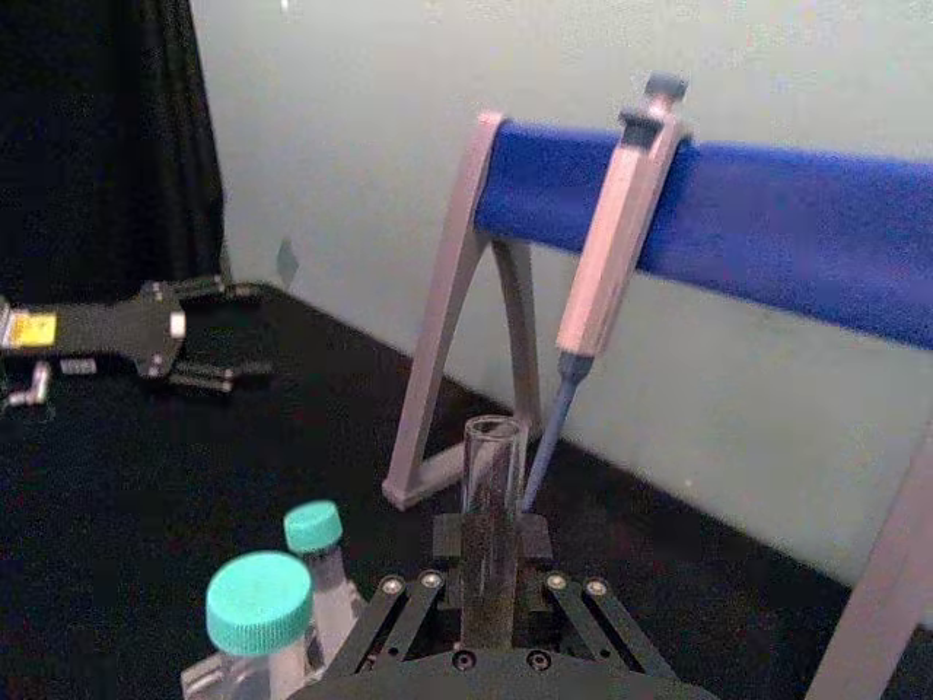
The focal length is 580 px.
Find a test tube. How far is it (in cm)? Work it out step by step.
Position in the image: (493, 492)
Opposite edges: (462, 530), (518, 533)
Span in pixels = √((518 - 462)² + (533 - 530)²) = 56 px
Physical span ≈ 1.4 cm
Depth = focal length × physical span / span in pixels = 580 × 1.4 / 56 = 14.5 cm
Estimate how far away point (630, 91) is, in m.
0.403
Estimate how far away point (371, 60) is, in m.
0.593
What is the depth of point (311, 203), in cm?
75.2
